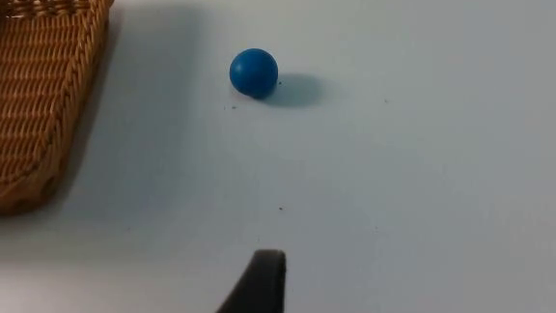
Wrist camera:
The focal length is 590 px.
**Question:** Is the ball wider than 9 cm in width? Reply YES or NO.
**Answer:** NO

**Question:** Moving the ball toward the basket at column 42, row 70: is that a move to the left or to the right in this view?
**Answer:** left

